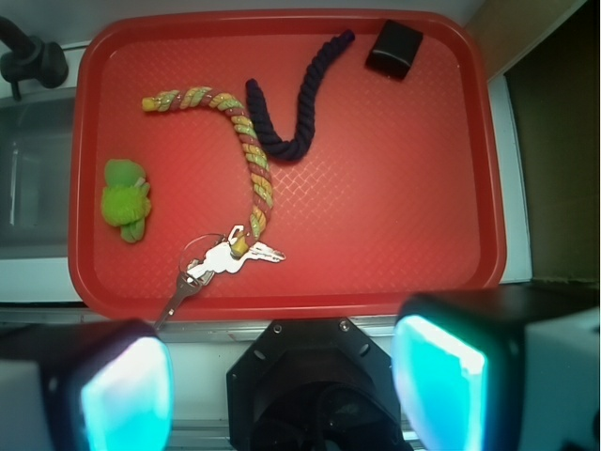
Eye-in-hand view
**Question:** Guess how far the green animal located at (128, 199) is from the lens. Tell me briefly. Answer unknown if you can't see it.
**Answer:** Roughly 287 mm.

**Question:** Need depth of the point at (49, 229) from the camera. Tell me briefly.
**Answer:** Roughly 305 mm.

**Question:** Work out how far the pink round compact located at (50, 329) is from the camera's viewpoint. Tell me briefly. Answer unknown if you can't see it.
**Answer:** unknown

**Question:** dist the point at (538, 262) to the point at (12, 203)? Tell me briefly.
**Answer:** Just about 560 mm.

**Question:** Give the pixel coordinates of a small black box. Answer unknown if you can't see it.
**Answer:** (392, 49)

